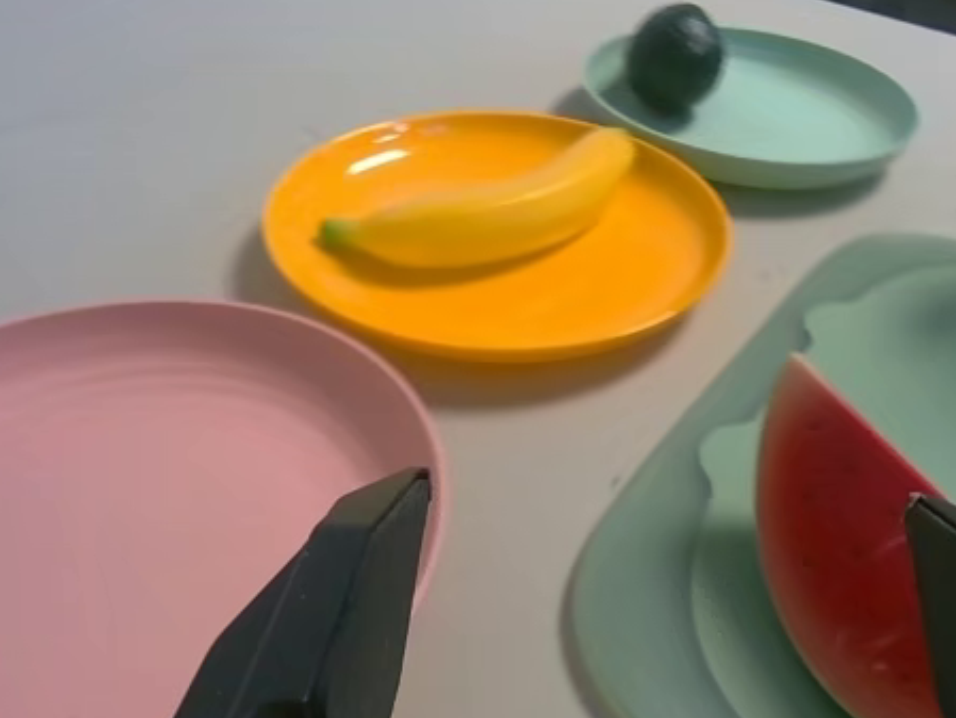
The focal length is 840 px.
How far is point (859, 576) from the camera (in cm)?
19.4
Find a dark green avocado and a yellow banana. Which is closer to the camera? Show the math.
Dark green avocado: at (676, 54), depth: about 44.6 cm
Yellow banana: at (492, 220), depth: about 33.9 cm
Depths: 33.9 < 44.6
Closer: yellow banana
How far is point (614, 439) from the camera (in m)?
0.286
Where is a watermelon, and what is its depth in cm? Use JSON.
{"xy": [837, 486], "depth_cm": 20.1}
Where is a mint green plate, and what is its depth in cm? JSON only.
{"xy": [799, 113], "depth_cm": 48.9}
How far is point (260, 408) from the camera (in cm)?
26.8
